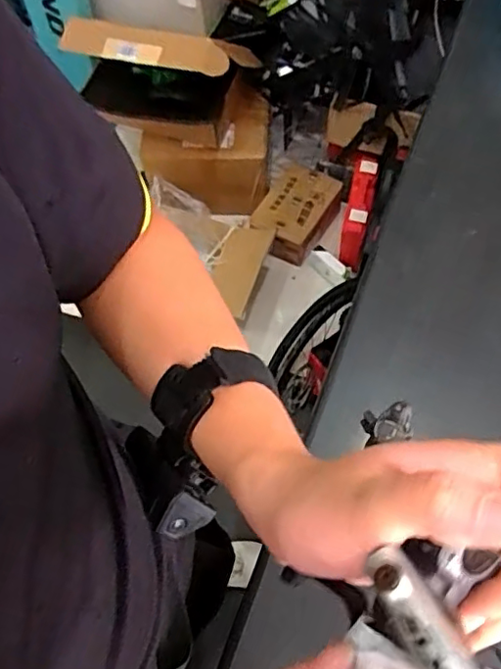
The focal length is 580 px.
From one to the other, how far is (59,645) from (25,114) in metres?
0.253

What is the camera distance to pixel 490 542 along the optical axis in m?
0.174

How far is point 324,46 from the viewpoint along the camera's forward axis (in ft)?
5.217

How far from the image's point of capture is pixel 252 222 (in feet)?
5.614

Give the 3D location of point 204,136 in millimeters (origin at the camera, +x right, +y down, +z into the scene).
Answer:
(-111, -483, 1618)

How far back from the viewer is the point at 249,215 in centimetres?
170.1

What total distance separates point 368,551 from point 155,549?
213 millimetres

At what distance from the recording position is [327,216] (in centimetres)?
169.4

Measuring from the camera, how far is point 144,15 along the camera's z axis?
5.468 feet

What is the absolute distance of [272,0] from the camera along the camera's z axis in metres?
1.662

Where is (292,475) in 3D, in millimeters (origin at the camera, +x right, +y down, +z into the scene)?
(18, 62, 239)

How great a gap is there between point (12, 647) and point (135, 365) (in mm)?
163

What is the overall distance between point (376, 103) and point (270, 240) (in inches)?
16.83

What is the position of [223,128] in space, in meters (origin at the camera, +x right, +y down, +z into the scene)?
(-0.063, -0.504, 1.623)

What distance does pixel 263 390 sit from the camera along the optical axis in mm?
294

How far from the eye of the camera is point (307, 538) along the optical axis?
21.1cm
